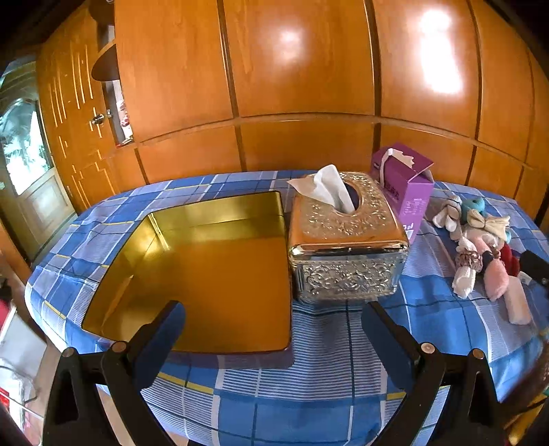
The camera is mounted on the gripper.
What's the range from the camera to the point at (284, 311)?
0.240 metres
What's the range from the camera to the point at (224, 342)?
0.215 metres
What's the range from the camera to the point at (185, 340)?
0.218 metres
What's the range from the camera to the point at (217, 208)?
0.379 metres
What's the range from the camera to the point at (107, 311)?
0.238 metres
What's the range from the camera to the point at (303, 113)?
0.473 metres
